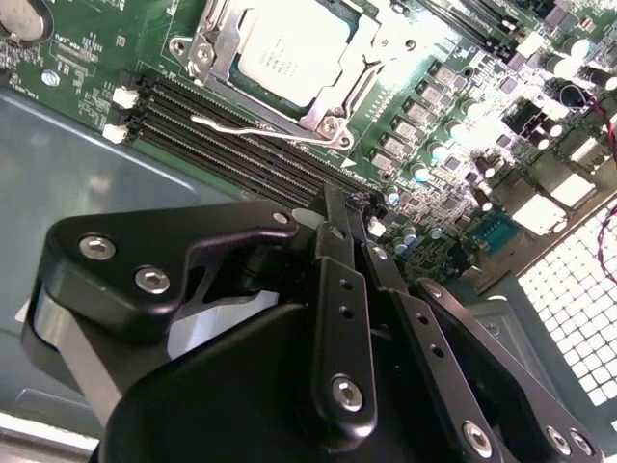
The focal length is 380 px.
### Can you tell how much farther the camera is from pixel (422, 34) than from pixel (371, 376) in centimeters?
10.6

### Looking at this photo, is pixel (475, 298) or pixel (548, 304) farther from where the picture was taken?
pixel (475, 298)

### Say how far pixel (371, 376) is from pixel (548, 304). (Unit: centimeters)
16.1

### Find the distance between pixel (136, 400) and the camera. (Unit: centimeters)
5.5

### What distance is there between pixel (37, 191) and pixel (422, 34) in centimeters?
22.4

### In this picture, how far from the camera is pixel (37, 191) in centimeters?
21.7

### what depth is pixel (305, 35) at
(Unit: centimeters)
17.0

